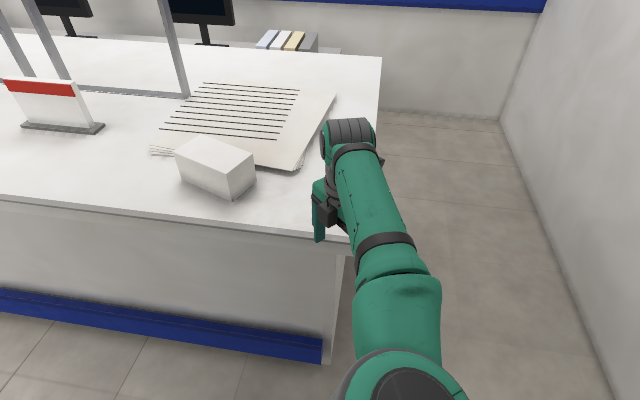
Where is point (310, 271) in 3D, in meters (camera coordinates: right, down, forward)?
(-0.027, 0.206, 1.030)

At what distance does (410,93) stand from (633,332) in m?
2.146

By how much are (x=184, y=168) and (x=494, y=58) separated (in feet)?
8.442

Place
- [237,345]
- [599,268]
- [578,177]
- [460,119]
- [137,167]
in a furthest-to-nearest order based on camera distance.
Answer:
1. [460,119]
2. [578,177]
3. [599,268]
4. [237,345]
5. [137,167]

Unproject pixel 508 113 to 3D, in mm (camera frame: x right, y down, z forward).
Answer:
(1465, -672, 2783)

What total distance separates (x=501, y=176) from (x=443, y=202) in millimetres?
527

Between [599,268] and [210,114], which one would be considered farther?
[599,268]

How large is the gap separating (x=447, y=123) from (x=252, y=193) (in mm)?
2419

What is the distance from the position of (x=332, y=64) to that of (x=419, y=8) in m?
1.373

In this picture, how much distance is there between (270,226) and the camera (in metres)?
0.837

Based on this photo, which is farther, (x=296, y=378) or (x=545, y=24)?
(x=545, y=24)

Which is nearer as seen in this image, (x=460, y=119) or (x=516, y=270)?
(x=516, y=270)

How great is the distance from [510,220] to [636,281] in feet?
2.565

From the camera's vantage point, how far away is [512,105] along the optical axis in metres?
2.722

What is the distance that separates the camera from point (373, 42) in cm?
271.5

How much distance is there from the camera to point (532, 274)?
1.812m

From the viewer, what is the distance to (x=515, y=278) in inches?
70.61

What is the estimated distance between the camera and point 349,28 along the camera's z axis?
2.677 m

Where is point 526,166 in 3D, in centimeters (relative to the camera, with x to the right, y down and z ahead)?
(136.5, -22.2, 236.8)

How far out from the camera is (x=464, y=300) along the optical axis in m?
1.698

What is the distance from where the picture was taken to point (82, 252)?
1.160 m

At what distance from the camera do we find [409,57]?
2745 mm

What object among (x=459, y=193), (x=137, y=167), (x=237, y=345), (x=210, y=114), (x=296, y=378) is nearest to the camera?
(x=137, y=167)
